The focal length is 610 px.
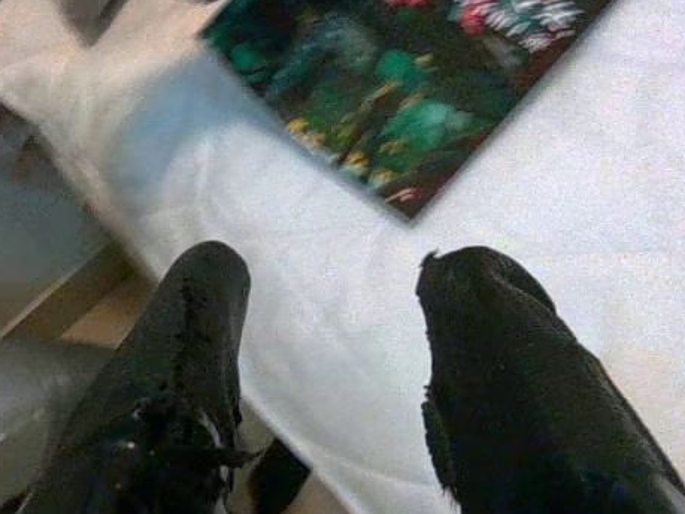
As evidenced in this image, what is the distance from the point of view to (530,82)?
29.6 cm

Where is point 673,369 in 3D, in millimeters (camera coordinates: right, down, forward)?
(118, 40, 231)

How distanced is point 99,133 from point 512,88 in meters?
0.27

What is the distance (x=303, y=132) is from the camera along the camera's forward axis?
314 mm

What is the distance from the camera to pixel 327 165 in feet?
1.01

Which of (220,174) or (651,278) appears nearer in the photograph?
(651,278)

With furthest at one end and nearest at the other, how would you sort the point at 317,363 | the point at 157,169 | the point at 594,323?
the point at 157,169 → the point at 317,363 → the point at 594,323

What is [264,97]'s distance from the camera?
326 mm

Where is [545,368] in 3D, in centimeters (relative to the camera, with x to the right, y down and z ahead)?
(2.2, 1.2, 7.0)

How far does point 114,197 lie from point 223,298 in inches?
13.04

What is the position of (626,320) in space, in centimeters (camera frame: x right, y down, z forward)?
(10.7, 2.4, 24.2)

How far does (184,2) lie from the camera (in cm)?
38.0

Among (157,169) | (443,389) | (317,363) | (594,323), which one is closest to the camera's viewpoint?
(443,389)

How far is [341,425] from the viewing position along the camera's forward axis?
0.29 metres

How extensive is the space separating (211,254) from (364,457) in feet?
0.69

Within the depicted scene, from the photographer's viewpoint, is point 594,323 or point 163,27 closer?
point 594,323

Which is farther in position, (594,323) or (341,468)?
(341,468)

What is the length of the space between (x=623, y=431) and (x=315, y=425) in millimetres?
247

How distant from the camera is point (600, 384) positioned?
7.0 cm

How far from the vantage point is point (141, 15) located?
39.4 centimetres

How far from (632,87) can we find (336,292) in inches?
6.47

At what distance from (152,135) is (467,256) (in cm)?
31.3

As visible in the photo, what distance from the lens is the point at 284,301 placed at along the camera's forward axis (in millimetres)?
303
